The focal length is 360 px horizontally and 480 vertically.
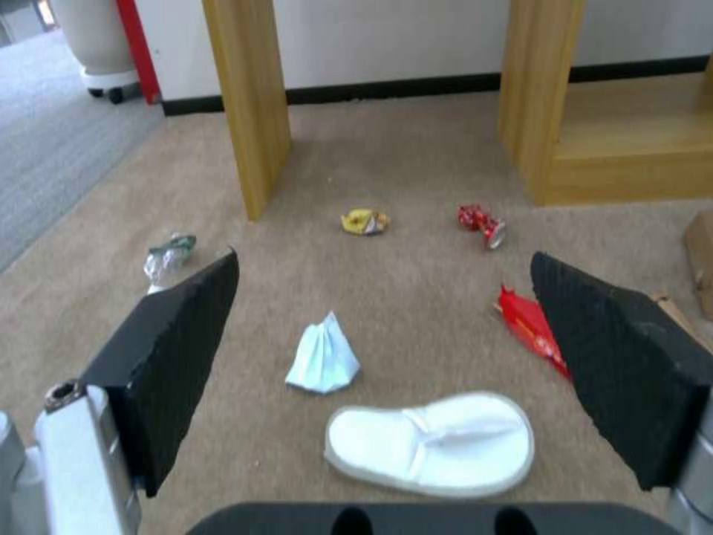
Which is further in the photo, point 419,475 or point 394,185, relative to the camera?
point 394,185

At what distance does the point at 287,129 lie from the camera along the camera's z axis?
3.735 feet

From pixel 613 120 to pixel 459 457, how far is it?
2.534ft

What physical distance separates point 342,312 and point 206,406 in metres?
0.251

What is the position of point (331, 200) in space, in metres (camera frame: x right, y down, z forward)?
(-0.065, -0.126, 0.902)

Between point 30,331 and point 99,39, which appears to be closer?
point 30,331

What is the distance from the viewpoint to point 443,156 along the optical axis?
1.002m

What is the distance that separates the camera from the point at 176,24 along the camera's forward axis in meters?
1.277

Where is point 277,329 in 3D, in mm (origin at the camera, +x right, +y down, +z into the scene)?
(-143, 84, 634)

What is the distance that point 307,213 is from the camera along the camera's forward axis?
2.858ft

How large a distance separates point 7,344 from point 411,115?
1127 millimetres

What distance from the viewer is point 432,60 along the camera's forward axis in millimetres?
1286

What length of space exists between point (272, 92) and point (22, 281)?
0.685 metres

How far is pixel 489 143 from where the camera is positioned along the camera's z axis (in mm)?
1031

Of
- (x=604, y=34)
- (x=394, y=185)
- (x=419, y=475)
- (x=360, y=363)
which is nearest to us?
(x=419, y=475)

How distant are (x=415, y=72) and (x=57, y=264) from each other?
1168mm

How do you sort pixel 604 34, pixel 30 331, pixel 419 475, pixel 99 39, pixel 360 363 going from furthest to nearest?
pixel 99 39
pixel 604 34
pixel 30 331
pixel 360 363
pixel 419 475

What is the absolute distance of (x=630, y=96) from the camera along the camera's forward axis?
0.930 meters

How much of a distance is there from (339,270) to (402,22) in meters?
0.853

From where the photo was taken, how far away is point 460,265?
27.49 inches

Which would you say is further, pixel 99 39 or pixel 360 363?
pixel 99 39

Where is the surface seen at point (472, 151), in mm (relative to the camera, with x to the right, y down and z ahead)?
(328, -247, 1006)

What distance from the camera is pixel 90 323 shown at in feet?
2.250
